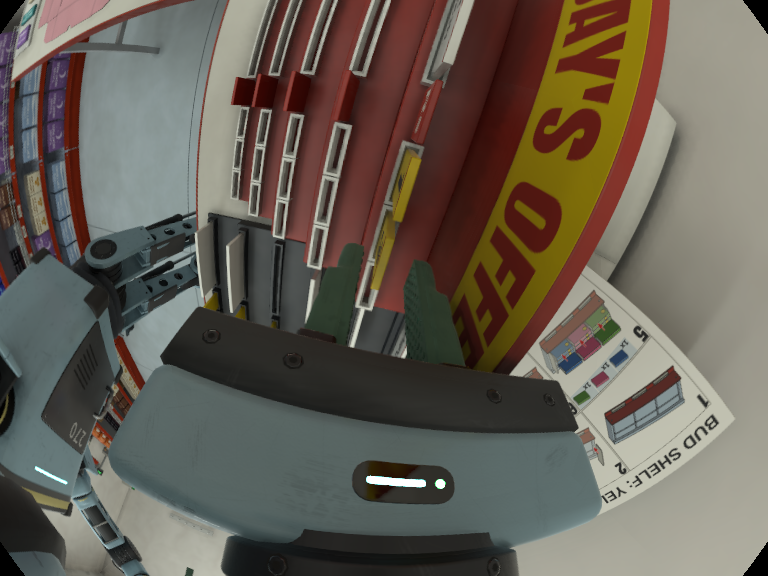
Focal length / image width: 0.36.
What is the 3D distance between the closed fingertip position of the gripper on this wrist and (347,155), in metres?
0.115

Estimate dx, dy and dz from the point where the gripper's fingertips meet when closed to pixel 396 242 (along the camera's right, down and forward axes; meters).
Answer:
(0.009, -0.022, 0.051)

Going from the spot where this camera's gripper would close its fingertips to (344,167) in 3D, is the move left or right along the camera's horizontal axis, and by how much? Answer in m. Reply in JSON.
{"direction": "left", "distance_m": 0.033}

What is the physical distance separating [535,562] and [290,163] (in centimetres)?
64.4

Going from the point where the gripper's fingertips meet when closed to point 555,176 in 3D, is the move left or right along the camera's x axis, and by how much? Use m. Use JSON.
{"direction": "right", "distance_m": 0.054}

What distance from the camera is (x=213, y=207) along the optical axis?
1.222ft

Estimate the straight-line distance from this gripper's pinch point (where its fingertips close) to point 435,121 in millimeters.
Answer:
101

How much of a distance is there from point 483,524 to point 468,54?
0.215 meters

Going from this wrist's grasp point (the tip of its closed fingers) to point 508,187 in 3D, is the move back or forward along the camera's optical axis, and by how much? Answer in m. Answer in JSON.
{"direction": "back", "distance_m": 0.049}

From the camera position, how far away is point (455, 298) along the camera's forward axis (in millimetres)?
138

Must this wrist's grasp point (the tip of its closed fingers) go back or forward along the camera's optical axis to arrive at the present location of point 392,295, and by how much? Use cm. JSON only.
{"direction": "forward", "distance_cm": 7.7}

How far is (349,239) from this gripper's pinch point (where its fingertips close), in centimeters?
10.6

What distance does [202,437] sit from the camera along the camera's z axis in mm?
36

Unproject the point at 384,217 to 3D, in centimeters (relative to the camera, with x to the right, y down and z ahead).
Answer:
(0.0, -4.7, 18.1)

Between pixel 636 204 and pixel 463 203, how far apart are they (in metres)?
0.298

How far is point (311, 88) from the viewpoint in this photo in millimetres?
207

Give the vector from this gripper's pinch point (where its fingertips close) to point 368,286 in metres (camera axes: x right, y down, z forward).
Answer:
(-0.013, 0.010, 0.073)

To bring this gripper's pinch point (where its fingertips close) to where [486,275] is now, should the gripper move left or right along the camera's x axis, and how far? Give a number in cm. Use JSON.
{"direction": "right", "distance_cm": 4.2}

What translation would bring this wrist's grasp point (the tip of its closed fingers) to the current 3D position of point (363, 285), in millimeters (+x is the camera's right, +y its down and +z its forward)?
(-16, 9, 58)

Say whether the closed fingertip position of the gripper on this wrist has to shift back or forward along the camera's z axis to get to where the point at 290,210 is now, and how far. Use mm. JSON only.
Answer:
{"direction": "forward", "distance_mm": 123}
